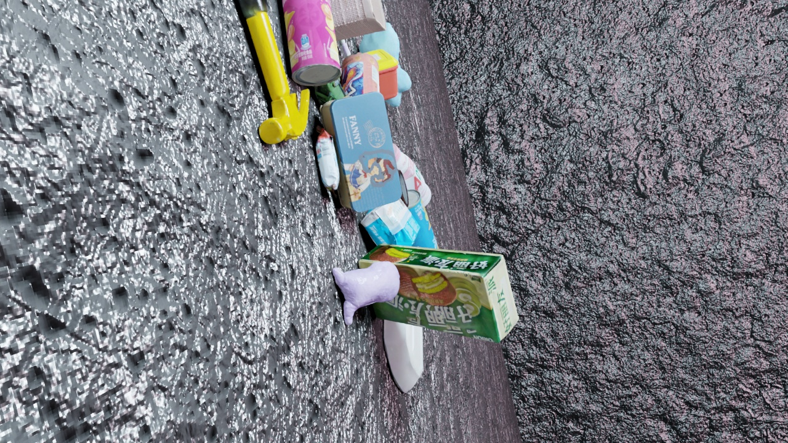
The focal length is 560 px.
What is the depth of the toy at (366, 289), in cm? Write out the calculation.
Edge pixels: (337, 285), (398, 270)
Real size ≈ 9.0 cm
Size in the image = √((398 - 337)² + (285 - 270)²) = 63 px
Distance from the camera = focal length × real size / size in the image = 560 × 9.0 / 63 = 80.0 cm
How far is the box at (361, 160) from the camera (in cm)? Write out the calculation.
Edge pixels: (347, 96), (370, 210)
Real size ≈ 17.4 cm
Size in the image = √((370 - 347)² + (210 - 96)²) = 116 px
Distance from the camera = focal length × real size / size in the image = 560 × 17.4 / 116 = 84.0 cm
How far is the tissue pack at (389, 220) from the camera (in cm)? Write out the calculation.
Edge pixels: (360, 223), (418, 223)
Real size ≈ 10.2 cm
Size in the image = 418 - 360 = 58 px
Distance from the camera = focal length × real size / size in the image = 560 × 10.2 / 58 = 98.5 cm
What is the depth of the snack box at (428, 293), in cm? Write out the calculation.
Edge pixels: (360, 267), (510, 280)
Real size ≈ 22.9 cm
Size in the image = √((510 - 360)² + (280 - 267)²) = 151 px
Distance from the camera = focal length × real size / size in the image = 560 × 22.9 / 151 = 84.9 cm
